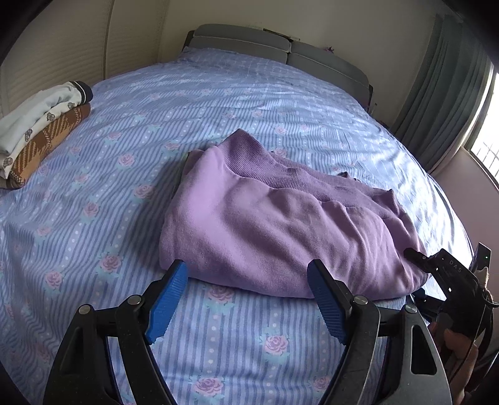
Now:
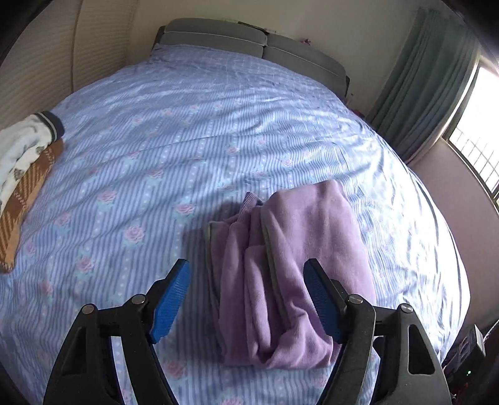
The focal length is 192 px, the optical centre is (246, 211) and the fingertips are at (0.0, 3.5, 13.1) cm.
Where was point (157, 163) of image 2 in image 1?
[162, 120]
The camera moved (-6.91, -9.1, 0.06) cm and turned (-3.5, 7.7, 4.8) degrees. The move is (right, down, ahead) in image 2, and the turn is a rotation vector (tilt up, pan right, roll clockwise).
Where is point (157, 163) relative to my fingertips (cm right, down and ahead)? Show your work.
Match in image 1: (162, 120)
Lens distortion: too large to triangulate
Depth ≈ 24.5 cm
Right of the camera ≈ -12.6 cm
Down from the camera ≈ -6.8 cm
From the fingertips = (right, down, depth) − fingertips = (-12.6, -6.8, 24.5) − (0.0, 3.5, 13.1) = (-12.6, -10.3, 11.4) cm
Would closing now pinch that exact spot? no
